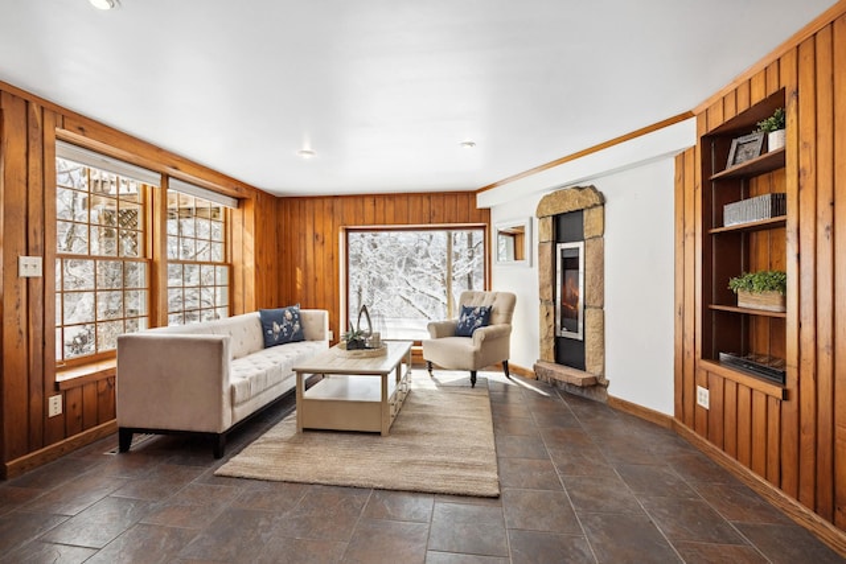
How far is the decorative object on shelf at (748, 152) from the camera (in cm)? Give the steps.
Edges: (725, 168), (765, 133)
Physical size ≈ 32.4 cm
Size in pixels = √((765 - 725)² + (168 - 133)²) = 53 px
Focal length ≈ 400 px
Distance from the camera = focal length × physical size / size in pixels = 400 × 32.4 / 53 = 244.5 cm
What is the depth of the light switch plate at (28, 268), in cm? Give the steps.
Edges: (17, 267), (43, 267)
Physical size ≈ 15.4 cm
Size in pixels = 43 - 17 = 26 px
Distance from the camera = focal length × physical size / size in pixels = 400 × 15.4 / 26 = 236.9 cm
